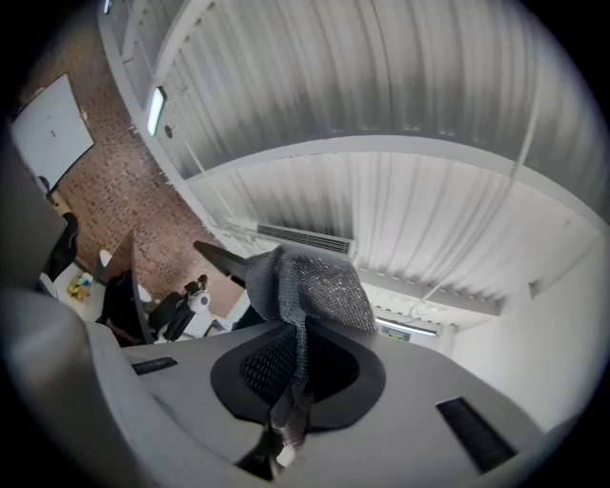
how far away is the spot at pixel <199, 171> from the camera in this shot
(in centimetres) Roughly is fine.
209 cm
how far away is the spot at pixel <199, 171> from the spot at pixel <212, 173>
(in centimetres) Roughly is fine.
39 cm
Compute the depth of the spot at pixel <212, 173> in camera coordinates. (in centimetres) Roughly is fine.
201 cm
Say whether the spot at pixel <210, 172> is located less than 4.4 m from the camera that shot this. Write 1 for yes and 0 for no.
1
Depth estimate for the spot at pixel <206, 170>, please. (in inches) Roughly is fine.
82 in
